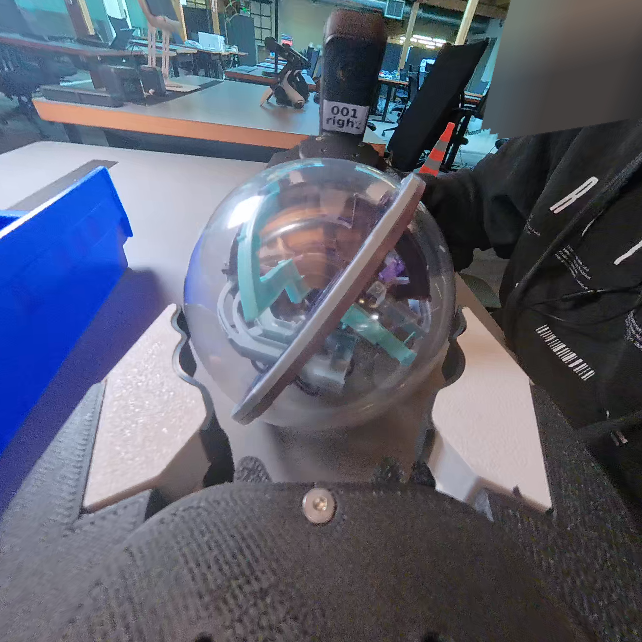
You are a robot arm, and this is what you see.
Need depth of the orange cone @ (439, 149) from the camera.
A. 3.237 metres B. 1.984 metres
B

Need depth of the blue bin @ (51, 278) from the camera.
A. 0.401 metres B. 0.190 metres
B

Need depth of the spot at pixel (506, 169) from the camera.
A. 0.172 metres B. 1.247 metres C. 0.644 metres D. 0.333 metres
D

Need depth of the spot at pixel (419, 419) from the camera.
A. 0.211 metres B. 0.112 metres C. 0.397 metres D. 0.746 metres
A

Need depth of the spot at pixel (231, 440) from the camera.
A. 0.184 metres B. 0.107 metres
A

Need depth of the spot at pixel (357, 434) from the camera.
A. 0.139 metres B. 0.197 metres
B

